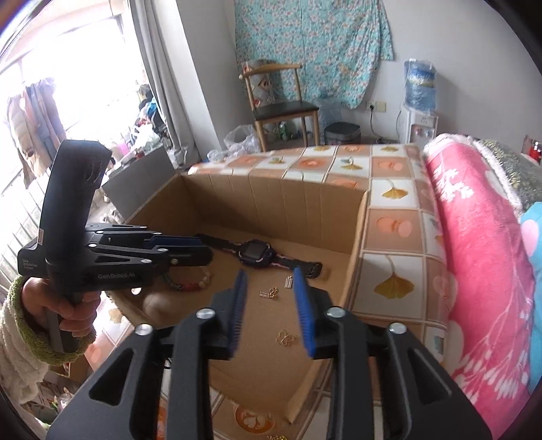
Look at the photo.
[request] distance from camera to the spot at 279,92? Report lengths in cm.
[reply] approximately 159.1cm
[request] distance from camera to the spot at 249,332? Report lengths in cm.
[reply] approximately 22.7cm
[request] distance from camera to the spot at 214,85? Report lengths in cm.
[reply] approximately 136.1cm
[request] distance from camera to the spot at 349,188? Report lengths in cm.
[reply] approximately 21.0cm
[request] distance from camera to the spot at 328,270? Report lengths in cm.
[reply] approximately 26.8cm
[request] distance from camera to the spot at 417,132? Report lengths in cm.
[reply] approximately 114.5cm
